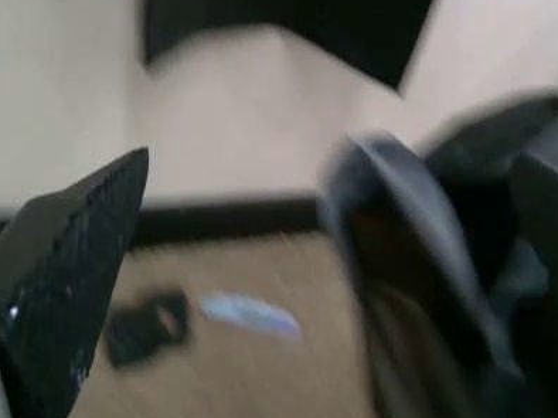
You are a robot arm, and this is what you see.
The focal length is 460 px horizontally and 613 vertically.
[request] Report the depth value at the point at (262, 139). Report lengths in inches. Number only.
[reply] 20.5
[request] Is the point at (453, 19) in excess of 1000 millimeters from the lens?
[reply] nope
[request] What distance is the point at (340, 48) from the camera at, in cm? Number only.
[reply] 44.3
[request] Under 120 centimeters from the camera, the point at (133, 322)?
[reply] yep
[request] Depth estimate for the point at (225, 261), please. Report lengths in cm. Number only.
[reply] 56.1
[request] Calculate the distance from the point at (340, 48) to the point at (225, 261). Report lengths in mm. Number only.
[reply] 239
